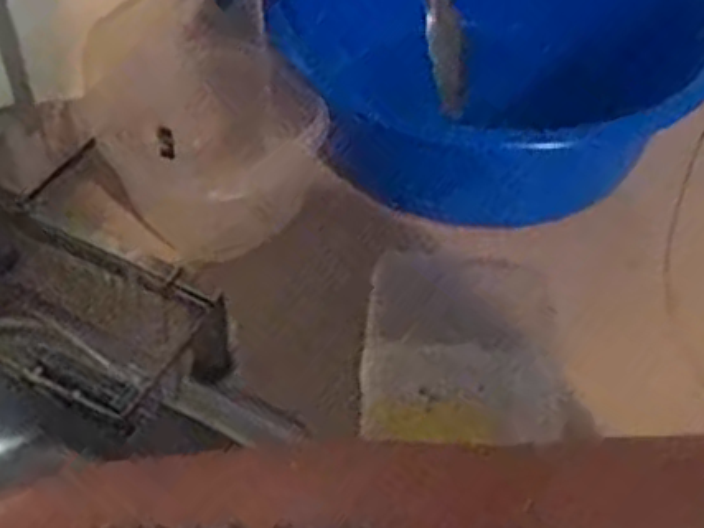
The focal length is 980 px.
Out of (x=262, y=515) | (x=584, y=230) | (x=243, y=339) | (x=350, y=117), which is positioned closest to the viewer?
(x=262, y=515)

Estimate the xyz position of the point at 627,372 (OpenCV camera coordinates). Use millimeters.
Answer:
(282, 111, 1010)

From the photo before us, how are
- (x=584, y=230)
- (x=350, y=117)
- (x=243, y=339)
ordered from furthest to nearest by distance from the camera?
(x=584, y=230) > (x=350, y=117) > (x=243, y=339)

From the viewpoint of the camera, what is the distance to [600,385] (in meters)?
1.021

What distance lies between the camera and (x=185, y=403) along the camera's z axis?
2.397ft

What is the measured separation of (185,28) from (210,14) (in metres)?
0.031

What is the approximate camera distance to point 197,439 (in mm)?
765

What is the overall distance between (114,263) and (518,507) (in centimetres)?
45.3

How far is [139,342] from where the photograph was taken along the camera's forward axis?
73.3cm

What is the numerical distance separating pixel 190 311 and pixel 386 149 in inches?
9.03

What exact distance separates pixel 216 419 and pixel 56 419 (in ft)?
0.485

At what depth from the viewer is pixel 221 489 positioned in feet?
1.260

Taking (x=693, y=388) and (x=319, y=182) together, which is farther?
(x=693, y=388)

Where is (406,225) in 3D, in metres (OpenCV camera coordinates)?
(0.048, -0.034, 0.865)

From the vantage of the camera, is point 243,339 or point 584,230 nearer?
point 243,339

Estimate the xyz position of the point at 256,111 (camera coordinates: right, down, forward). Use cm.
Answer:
(-8.2, -13.0, 83.7)

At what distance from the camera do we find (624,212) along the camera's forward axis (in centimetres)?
89.0

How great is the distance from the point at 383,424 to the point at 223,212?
7.55 inches

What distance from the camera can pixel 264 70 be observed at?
813 millimetres

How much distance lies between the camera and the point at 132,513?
39.0 centimetres

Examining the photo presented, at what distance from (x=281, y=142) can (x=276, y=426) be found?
0.849 ft

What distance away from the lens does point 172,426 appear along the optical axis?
2.523ft
